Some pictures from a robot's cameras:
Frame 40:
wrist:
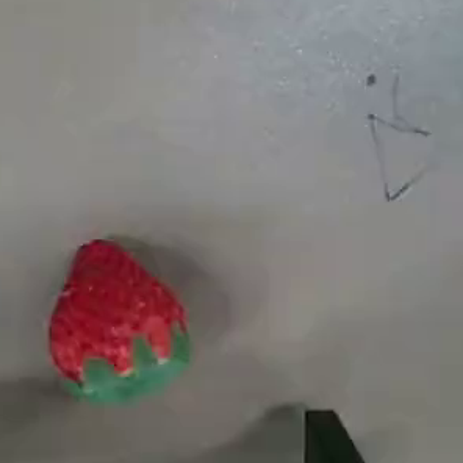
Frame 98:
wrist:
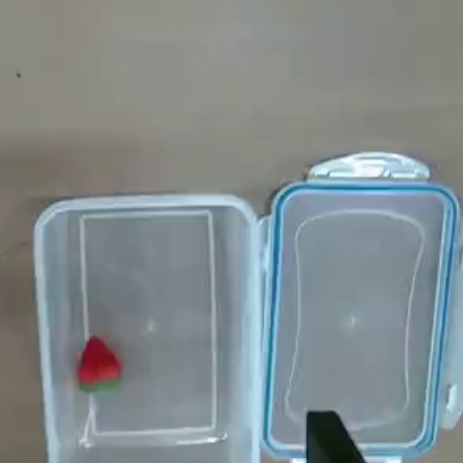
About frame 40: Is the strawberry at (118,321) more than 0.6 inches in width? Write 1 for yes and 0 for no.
1
